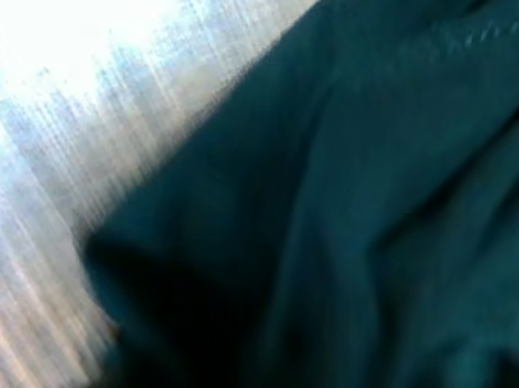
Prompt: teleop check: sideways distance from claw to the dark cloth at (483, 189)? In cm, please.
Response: 4.9 cm right

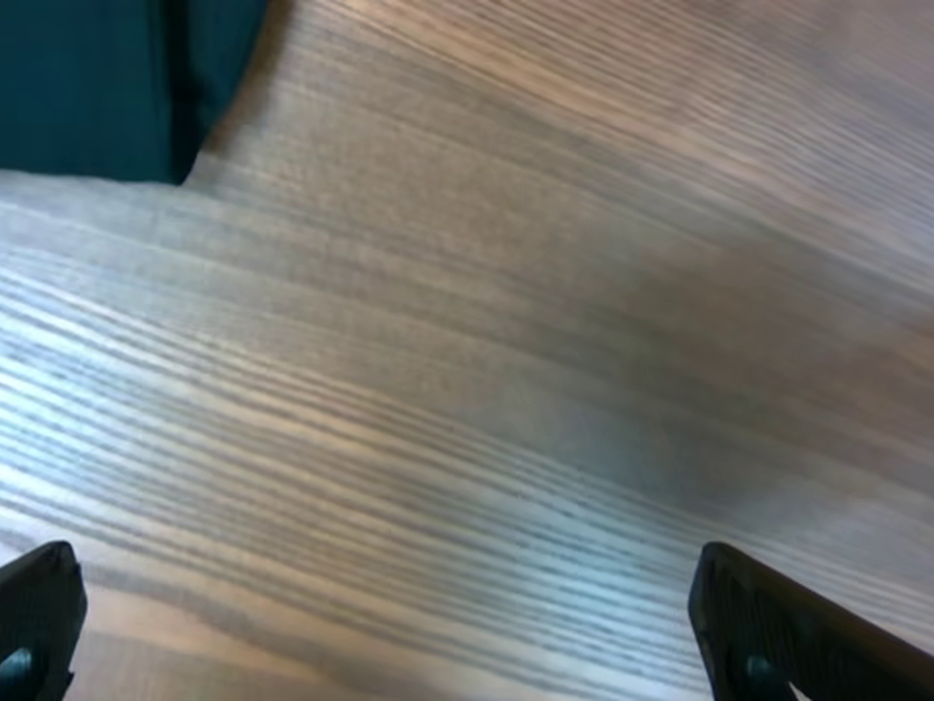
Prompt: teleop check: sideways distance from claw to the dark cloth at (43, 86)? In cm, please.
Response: 9.8 cm left

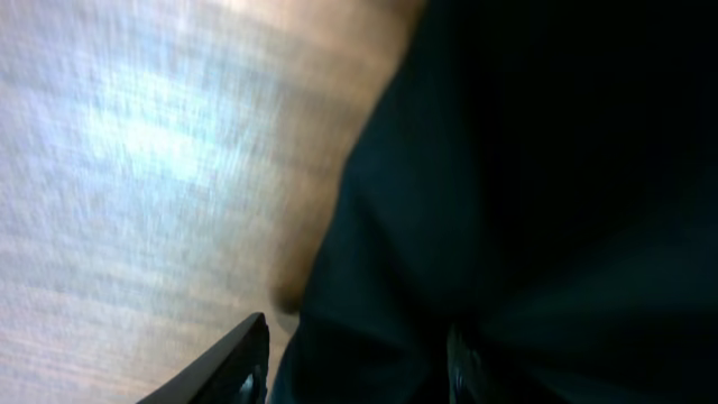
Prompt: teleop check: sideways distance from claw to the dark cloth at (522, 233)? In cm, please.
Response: 3.6 cm right

